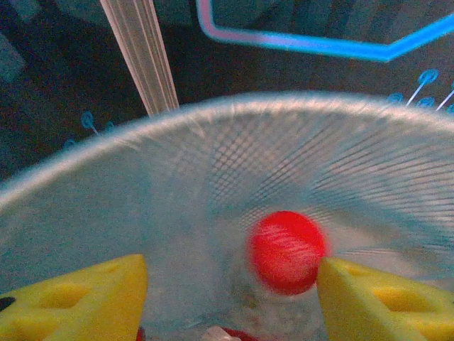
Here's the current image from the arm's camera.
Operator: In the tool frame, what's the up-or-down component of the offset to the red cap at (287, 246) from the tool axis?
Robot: up by 0.3 centimetres
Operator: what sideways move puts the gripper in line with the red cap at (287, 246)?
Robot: right by 2.0 centimetres
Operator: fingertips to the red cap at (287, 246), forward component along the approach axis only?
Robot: 0.9 centimetres
